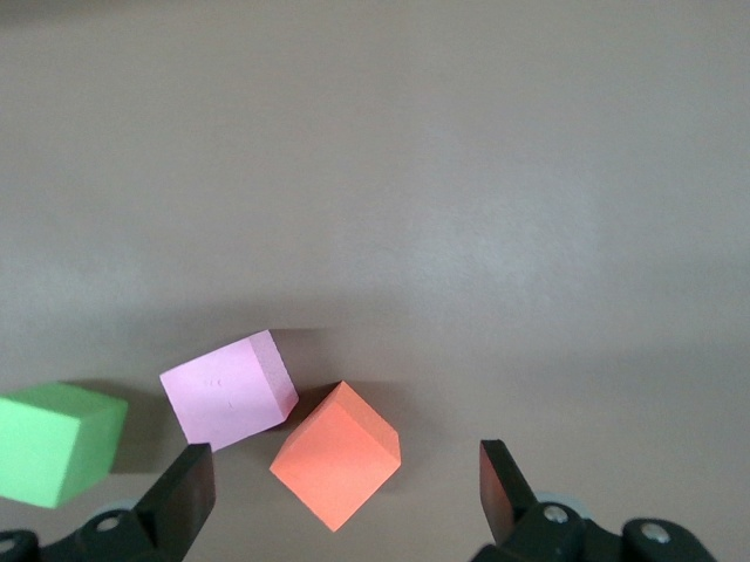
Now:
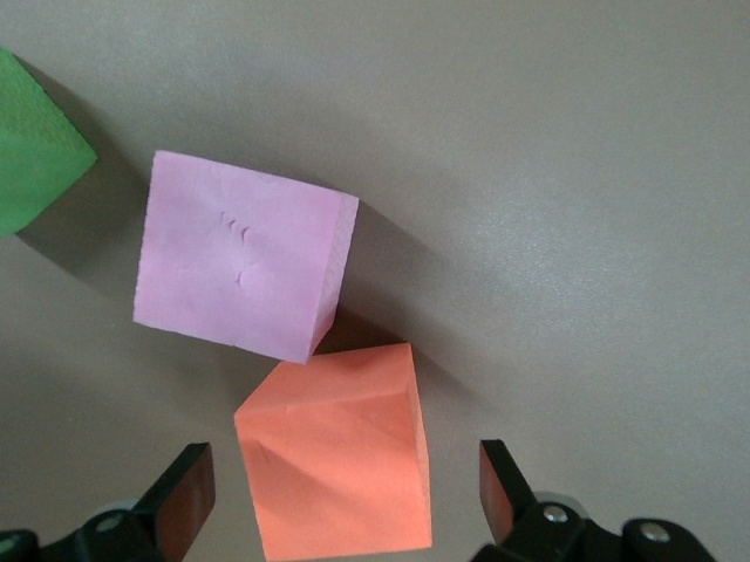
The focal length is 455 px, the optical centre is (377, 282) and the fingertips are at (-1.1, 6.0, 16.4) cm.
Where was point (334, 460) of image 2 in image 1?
[327, 455]
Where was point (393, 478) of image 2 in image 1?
[359, 444]
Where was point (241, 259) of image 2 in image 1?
[225, 394]
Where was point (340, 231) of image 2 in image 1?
[262, 352]
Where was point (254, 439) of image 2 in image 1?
[285, 472]
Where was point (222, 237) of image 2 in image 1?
[211, 391]
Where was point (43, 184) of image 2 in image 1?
[110, 433]
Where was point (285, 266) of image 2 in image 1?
[246, 384]
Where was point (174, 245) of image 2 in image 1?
[193, 411]
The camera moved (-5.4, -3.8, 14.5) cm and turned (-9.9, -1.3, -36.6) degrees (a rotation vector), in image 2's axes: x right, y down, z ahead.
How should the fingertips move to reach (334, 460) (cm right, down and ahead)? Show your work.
Match in image 1: (327, 455)
Lens distortion: small
Corrected for the turn = (327, 455) rotated by (9.9, 1.3, 36.6) degrees = (273, 317)
Disparity in y = 317 − 460 = -143 px
Pixels from centre = 317 − 282 = 35 px
Depth = (focal length × move down − pixels from centre × move ahead) ÷ disparity = (455 × (-3.8) − 35 × 14.5) ÷ (-143) = (-1729 − 507.5) ÷ (-143) = -2236.5 ÷ (-143) = 15.6 cm
Right of the camera = (x − centre x) × depth ÷ focal length = (334 − 377) × 15.6 ÷ 455 = -1.5 cm
Down from the camera = (y − centre y) × depth ÷ focal length = (460 − 282) × 15.6 ÷ 455 = 6.1 cm
From the fingertips = (right, down, depth) − fingertips = (-1.5, 6.1, 15.6) − (-1.1, 6.0, 16.4) = (-0.4, 0.1, -0.8) cm
Between the fingers? yes
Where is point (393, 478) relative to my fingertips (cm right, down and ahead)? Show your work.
Match in image 1: (359, 444)
Lens distortion: small
Corrected for the turn = (359, 444) rotated by (9.9, 1.3, 36.6) degrees = (304, 327)
Disparity in y = 327 − 478 = -151 px
Pixels from centre = 327 − 282 = 45 px
Depth = (focal length × move down − pixels from centre × move ahead) ÷ disparity = (455 × (-3.8) − 45 × 14.5) ÷ (-151) = (-1729 − 652.5) ÷ (-151) = -2381.5 ÷ (-151) = 15.8 cm
Right of the camera = (x − centre x) × depth ÷ focal length = (393 − 377) × 15.8 ÷ 455 = 0.6 cm
Down from the camera = (y − centre y) × depth ÷ focal length = (478 − 282) × 15.8 ÷ 455 = 6.8 cm
From the fingertips = (right, down, depth) − fingertips = (0.6, 6.8, 15.8) − (-1.1, 6.0, 16.4) = (1.7, 0.8, -0.6) cm
Between the fingers? yes
